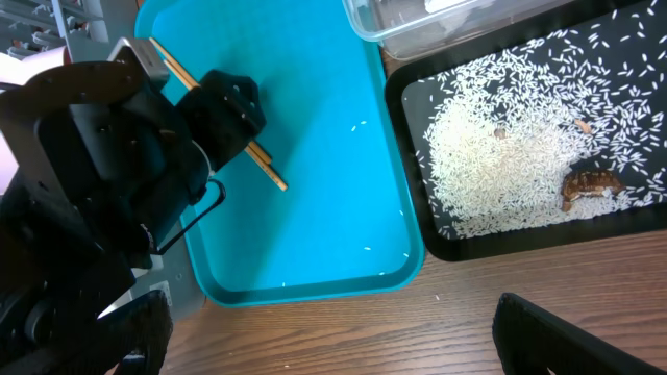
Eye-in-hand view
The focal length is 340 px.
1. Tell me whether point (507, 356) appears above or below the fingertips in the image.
below
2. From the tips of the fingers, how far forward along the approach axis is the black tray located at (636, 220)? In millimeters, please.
172
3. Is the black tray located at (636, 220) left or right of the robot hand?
right
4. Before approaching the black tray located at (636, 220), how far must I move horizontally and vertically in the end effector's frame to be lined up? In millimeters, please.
right: 253 / down: 70
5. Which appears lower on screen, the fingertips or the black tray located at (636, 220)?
the fingertips
